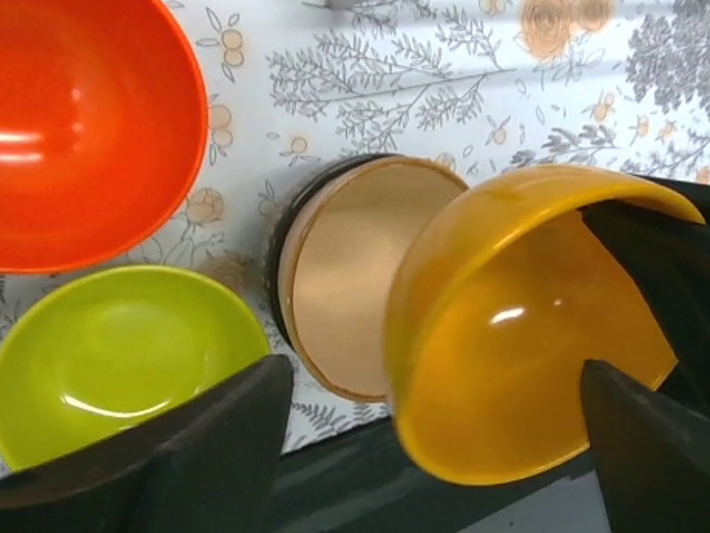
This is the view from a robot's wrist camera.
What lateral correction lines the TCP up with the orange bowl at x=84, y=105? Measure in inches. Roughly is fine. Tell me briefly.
5 in left, more or less.
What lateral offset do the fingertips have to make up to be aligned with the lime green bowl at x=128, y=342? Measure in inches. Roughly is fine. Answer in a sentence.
That's 6 in left.
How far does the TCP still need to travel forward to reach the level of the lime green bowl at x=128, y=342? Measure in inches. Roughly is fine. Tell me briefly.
The lime green bowl at x=128, y=342: 3 in.
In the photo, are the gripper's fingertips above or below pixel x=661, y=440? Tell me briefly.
In the photo, the gripper's fingertips are above pixel x=661, y=440.
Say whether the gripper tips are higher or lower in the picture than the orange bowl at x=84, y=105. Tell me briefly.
In the picture, the gripper tips appear lower than the orange bowl at x=84, y=105.
